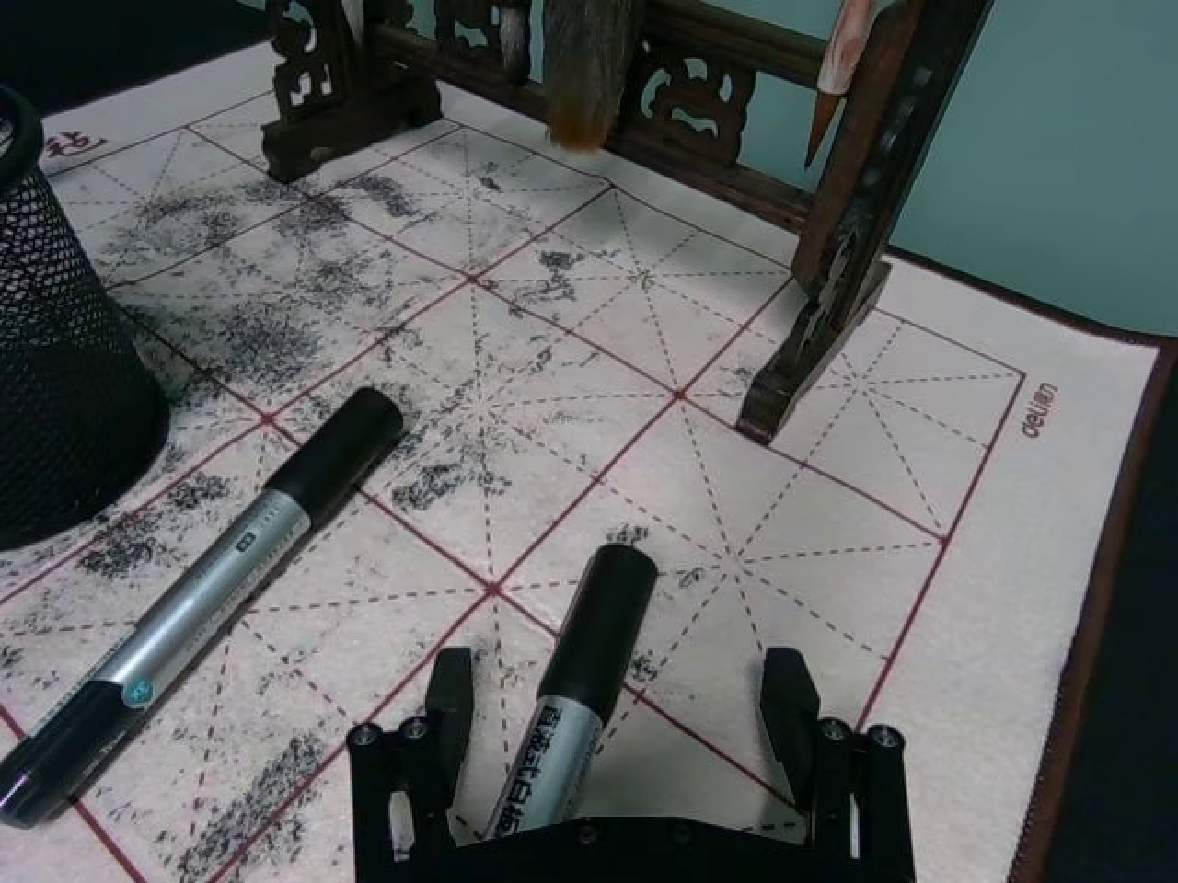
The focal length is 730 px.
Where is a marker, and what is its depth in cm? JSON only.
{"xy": [50, 764], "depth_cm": 15.3}
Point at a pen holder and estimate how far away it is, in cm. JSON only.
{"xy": [83, 409], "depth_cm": 19.5}
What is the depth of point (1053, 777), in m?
0.175
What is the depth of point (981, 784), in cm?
17.5
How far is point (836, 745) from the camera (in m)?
0.135
